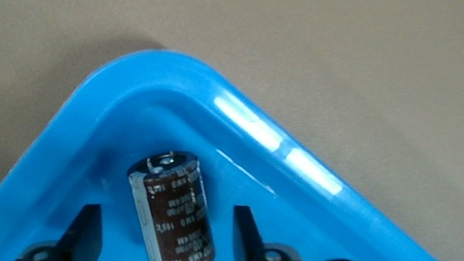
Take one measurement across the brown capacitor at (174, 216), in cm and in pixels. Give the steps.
True size ≈ 2.7 cm
Edges: (140, 224), (207, 210)
Apparent size = √((207 − 140)² + (224 − 210)²) = 68 px
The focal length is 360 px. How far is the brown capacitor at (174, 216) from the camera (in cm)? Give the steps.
Distance from the camera = focal length × true size / apparent size = 360 × 2.7 / 68 = 14.3 cm
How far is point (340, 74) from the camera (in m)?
0.172
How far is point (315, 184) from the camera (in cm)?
14.3
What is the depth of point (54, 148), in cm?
12.0
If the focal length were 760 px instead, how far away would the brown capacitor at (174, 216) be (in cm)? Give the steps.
Distance from the camera = focal length × true size / apparent size = 760 × 2.7 / 68 = 30.2 cm
